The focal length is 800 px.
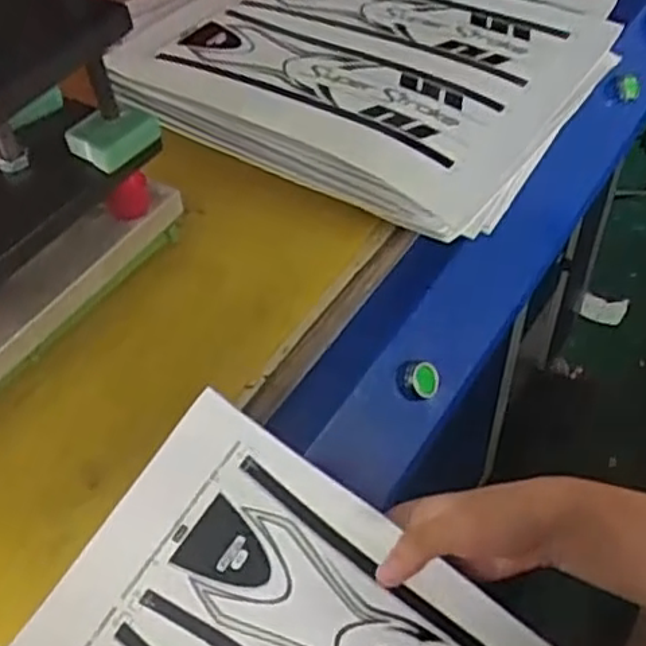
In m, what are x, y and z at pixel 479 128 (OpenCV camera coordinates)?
(0.111, -0.138, 0.576)

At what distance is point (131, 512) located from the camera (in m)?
0.426

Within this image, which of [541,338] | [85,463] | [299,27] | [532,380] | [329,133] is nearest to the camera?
[85,463]

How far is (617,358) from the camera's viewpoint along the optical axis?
5.683ft

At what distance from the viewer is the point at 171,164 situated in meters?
0.623

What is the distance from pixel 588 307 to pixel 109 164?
58.21 inches

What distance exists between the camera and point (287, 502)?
44.0 centimetres

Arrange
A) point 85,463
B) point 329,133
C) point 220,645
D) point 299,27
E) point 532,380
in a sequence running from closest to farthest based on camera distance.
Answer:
point 220,645 → point 85,463 → point 329,133 → point 299,27 → point 532,380

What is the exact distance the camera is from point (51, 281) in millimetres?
510

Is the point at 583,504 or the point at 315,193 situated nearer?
the point at 583,504

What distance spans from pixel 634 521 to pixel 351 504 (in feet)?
0.528

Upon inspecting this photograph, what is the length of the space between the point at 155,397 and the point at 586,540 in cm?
27.1

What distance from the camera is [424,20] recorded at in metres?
0.668

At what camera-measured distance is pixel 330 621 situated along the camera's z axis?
0.439m

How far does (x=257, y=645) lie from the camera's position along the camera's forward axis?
431mm

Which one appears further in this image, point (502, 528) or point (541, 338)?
point (541, 338)

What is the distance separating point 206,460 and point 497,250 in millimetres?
312

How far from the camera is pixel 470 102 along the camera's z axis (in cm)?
59.2

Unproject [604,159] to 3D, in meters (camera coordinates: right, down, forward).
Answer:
(0.265, -0.154, 0.771)

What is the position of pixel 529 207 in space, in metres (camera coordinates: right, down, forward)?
(0.172, -0.096, 0.681)

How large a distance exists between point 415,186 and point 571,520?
0.784 feet

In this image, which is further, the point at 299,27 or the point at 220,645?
the point at 299,27

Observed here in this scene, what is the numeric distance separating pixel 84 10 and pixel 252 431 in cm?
26.1
